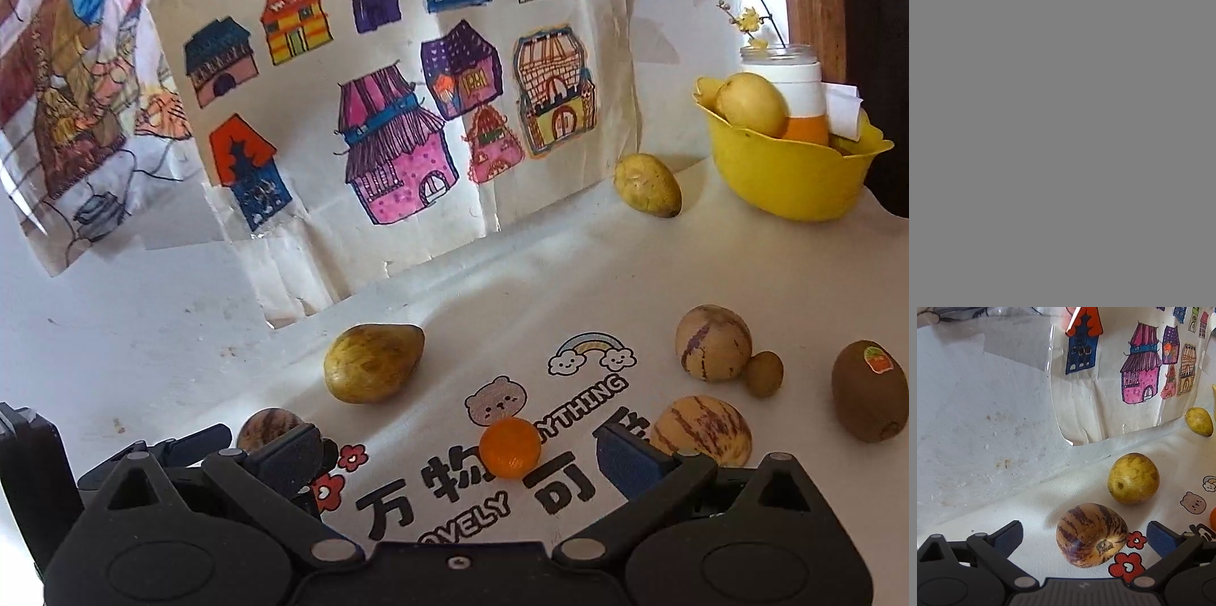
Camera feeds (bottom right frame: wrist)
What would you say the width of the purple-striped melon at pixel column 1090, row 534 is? 0.049 metres
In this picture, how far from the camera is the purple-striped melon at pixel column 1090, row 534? 0.132 metres
